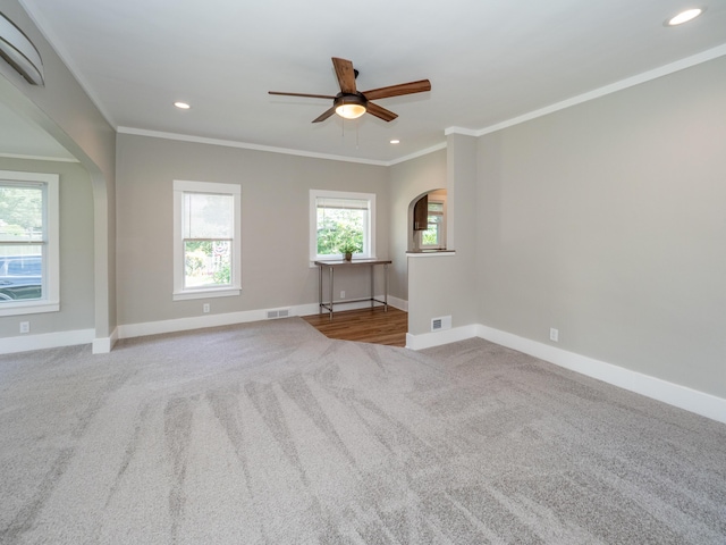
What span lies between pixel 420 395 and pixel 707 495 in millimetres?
1724

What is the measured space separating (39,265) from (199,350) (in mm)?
2258

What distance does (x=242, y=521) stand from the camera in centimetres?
160

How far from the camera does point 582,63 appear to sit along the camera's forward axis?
8.70 feet

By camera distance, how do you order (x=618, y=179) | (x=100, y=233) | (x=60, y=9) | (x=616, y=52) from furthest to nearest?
(x=100, y=233) > (x=618, y=179) > (x=616, y=52) > (x=60, y=9)

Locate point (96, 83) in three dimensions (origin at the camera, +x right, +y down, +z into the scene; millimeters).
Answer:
(-2380, -1690, 3012)

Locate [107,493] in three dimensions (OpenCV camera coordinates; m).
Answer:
(-1.35, 1.16, 1.78)

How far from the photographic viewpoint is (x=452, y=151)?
4215 millimetres

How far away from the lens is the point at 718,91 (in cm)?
243

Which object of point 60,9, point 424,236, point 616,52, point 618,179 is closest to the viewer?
point 60,9

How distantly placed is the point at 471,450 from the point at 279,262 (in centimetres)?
401

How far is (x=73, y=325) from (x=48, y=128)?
9.13ft

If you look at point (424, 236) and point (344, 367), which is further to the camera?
point (424, 236)

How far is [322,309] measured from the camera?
5.78 meters

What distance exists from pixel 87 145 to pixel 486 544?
420cm

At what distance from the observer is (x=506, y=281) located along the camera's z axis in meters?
4.10

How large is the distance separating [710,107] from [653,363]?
6.62 feet

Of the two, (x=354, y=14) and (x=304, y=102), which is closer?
(x=354, y=14)

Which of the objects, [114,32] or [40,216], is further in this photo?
[40,216]

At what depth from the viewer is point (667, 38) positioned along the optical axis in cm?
231

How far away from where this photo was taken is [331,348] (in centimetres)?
406

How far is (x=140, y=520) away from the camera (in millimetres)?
1605

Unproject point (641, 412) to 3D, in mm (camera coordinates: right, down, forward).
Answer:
(2143, 1078, 2590)
